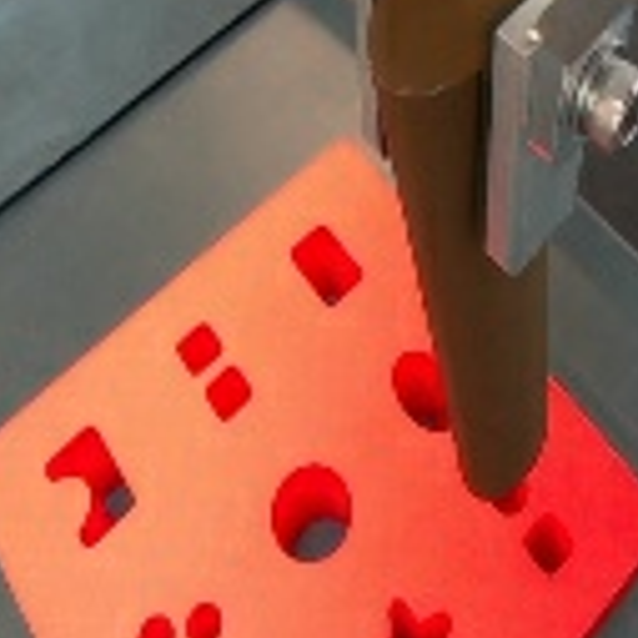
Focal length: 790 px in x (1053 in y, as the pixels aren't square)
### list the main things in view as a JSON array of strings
["brown cylinder", "orange-red board with shaped holes", "metal gripper part", "bolt", "grey surface"]

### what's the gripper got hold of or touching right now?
a brown cylindrical peg

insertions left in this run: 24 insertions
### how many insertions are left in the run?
24 insertions

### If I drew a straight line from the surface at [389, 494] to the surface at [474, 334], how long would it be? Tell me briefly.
Just about 18.3cm.

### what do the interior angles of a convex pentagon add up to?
They add up to 540 degrees.

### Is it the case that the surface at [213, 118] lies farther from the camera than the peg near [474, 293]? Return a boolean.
True

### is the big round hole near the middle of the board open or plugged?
open

